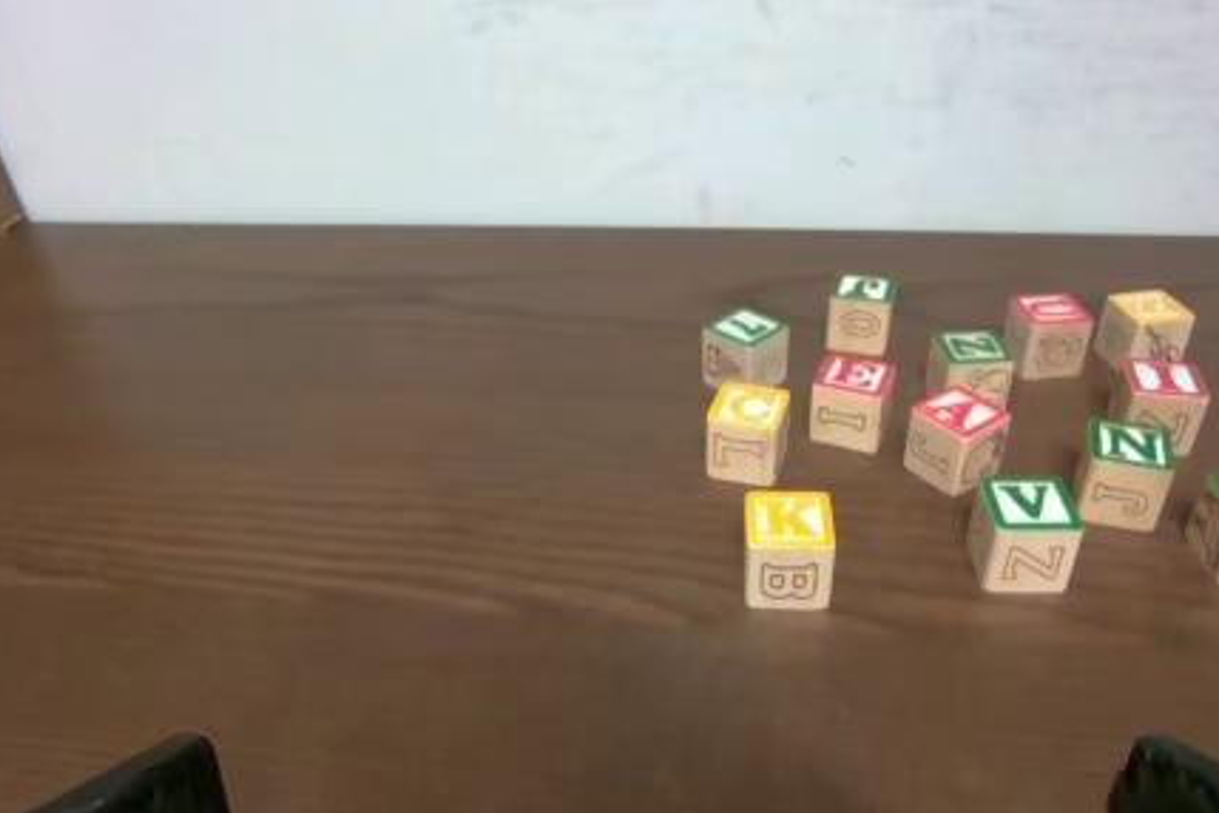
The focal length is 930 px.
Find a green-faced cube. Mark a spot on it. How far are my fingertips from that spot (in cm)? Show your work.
Where the fingertips would meet: at (651, 791), depth ≈ 9.5 cm
Green-faced cube: at (745, 336), depth ≈ 42.6 cm
Ahead = object depth − fingertip depth = 42.6 − 9.5 = 33.1 cm
Right of the fingertips ≈ 4.0 cm
Down from the fingertips ≈ -9.2 cm
Straight-line distance = √(ahead² + right² + down²) = √(33.1² + 4.0² + (-9.2)²) = 34.6 cm
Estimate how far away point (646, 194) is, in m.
0.605
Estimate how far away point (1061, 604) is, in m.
0.327
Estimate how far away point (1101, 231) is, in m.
0.584
